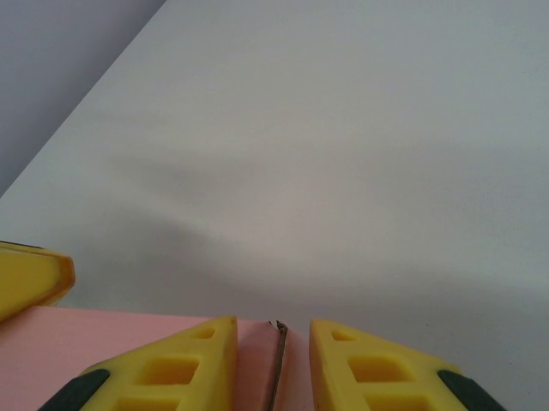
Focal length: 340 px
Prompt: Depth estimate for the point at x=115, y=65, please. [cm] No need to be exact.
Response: That's 57 centimeters.

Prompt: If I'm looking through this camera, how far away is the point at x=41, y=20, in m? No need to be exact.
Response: 0.55 meters, roughly.

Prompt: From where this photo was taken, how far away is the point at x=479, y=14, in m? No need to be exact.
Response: Its depth is about 0.25 meters.

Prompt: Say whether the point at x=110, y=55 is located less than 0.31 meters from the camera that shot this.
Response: No.

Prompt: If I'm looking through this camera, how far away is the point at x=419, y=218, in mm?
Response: Roughly 190 millimeters from the viewpoint.

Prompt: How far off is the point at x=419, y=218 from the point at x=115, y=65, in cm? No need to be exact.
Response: I'd say 58 centimeters.

